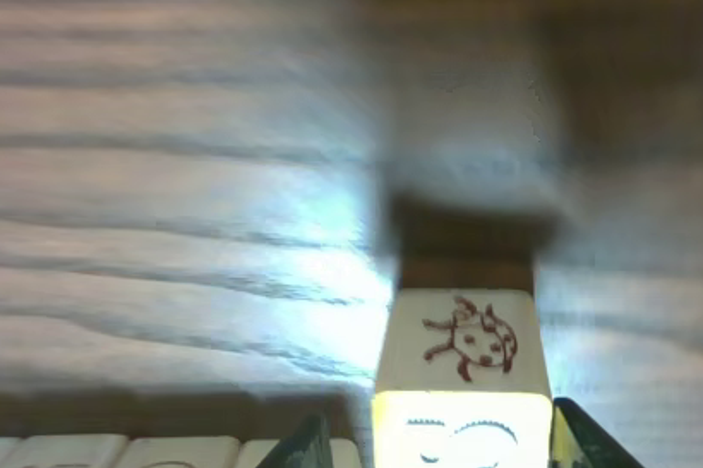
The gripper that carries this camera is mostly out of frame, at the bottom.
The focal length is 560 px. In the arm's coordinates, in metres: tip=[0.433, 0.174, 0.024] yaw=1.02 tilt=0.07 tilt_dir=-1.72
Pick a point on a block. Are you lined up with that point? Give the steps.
Block: at (462, 403)
Going straight down, the gripper lands at: (424, 442)
Gap right in the picture ≈ 0.006 m
Gap up in the picture ≈ 0.009 m
Picture right, in the arm's axes = (cos(yaw), sin(yaw)) = (cos(1.02), sin(1.02)) = (0.523, 0.852)
Picture up, in the arm's axes = (-sin(yaw), cos(yaw)) = (-0.852, 0.523)
Move = gap right × picture right + gap up × picture up = 0.006 × (0.523, 0.852) + 0.009 × (-0.852, 0.523) = (-0.005, 0.010) m
Goal = tip + move = (0.433, 0.174) + (-0.005, 0.010) = (0.428, 0.184) m
Length of the move = √((-0.005)² + 0.010²) = 0.011 m
Lined up (within 0.02 m)? 0.011 < 0.02, so yes
